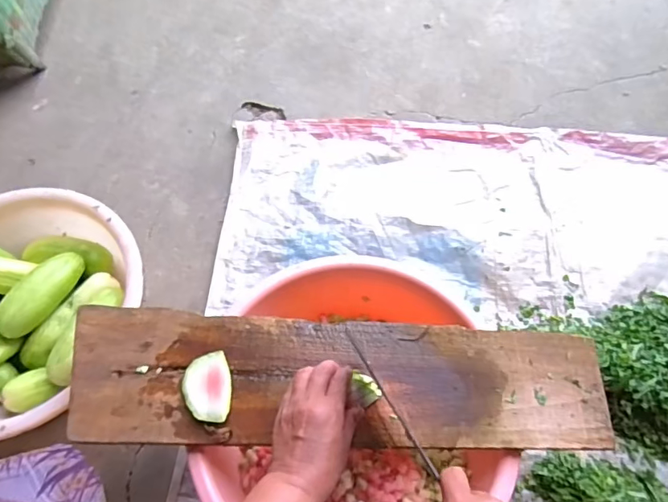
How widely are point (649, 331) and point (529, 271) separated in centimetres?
18.7

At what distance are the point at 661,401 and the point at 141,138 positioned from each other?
984mm

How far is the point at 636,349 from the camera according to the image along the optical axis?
703 millimetres

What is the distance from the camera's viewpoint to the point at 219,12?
115.4 centimetres

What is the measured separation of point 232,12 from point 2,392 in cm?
92.7

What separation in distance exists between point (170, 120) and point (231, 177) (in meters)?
0.204

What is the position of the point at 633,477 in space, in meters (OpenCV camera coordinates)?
(0.406, 0.308, 0.662)

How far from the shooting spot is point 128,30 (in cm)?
111.8

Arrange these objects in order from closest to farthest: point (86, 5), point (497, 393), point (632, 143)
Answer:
point (497, 393) → point (632, 143) → point (86, 5)

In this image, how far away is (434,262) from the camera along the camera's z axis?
82.4 centimetres

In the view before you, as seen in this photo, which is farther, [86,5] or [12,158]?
[86,5]

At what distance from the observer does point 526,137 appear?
0.934 meters

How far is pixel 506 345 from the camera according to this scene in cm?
58.9

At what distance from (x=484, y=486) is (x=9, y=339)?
2.247 feet

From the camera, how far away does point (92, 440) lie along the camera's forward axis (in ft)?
1.780

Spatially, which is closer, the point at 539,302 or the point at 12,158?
the point at 539,302

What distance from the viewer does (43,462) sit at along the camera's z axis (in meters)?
0.436

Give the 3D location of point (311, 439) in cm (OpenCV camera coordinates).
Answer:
(-2.2, 17.9, 45.7)

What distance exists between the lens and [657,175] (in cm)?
91.0

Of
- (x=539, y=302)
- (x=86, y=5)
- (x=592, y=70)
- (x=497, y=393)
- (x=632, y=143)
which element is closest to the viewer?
(x=497, y=393)

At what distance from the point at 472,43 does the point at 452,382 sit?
32.21 inches

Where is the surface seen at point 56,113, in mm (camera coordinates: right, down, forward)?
(-580, -288, 1014)

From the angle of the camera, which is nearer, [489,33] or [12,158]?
[12,158]
